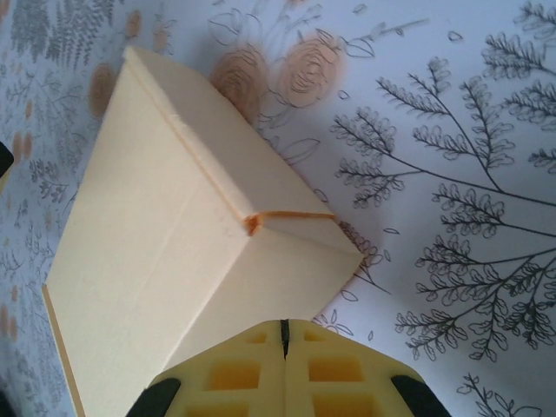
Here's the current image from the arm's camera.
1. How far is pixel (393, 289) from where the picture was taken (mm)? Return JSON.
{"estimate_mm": 108}
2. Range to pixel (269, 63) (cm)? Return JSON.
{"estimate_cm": 14.3}
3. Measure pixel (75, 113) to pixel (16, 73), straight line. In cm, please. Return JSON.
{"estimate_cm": 19.7}
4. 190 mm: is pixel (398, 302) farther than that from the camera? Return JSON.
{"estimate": false}
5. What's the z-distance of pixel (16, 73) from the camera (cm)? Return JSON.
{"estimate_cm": 39.2}
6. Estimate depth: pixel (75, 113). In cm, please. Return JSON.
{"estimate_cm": 27.7}
